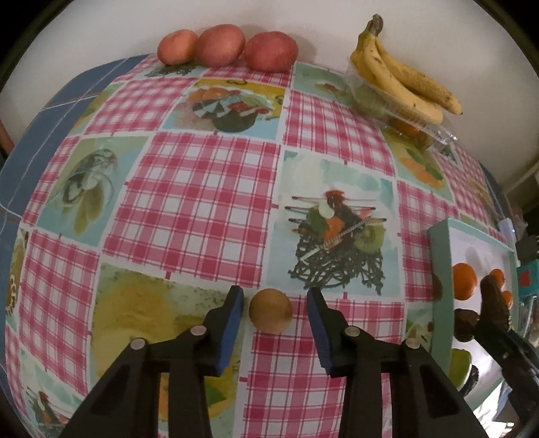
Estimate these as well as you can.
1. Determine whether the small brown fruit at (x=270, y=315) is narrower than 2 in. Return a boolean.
true
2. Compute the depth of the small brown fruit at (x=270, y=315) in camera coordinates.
around 10.8 cm
